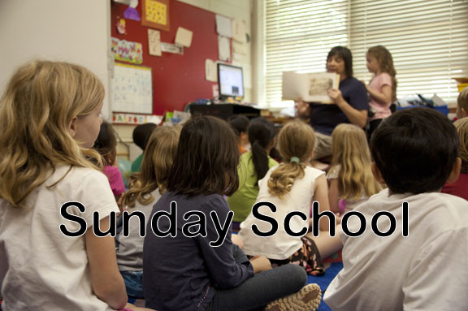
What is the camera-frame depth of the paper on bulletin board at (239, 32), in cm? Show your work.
Edge pixels: (239, 19), (239, 42)
Physical size across the line of sight ≈ 26.7 cm
Size in the image = 42 - 19 = 23 px
Focal length ≈ 420 px
Depth = focal length * physical size / size in the image = 420 * 26.7 / 23 = 487.6 cm
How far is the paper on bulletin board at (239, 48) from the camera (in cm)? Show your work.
Edge pixels: (232, 47), (248, 47)
Physical size across the line of sight ≈ 18.7 cm
Size in the image = 248 - 232 = 16 px
Depth = focal length * physical size / size in the image = 420 * 18.7 / 16 = 490.9 cm
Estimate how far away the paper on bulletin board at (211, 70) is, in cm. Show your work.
Edge pixels: (210, 59), (211, 82)
Physical size across the line of sight ≈ 24.6 cm
Size in the image = sqrt((211 - 210)^2 + (82 - 59)^2) = 23 px
Depth = focal length * physical size / size in the image = 420 * 24.6 / 23 = 449.2 cm
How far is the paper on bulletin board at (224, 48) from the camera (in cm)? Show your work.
Edge pixels: (224, 37), (225, 61)
Physical size across the line of sight ≈ 27.6 cm
Size in the image = sqrt((225 - 224)^2 + (61 - 37)^2) = 24 px
Depth = focal length * physical size / size in the image = 420 * 27.6 / 24 = 483.0 cm
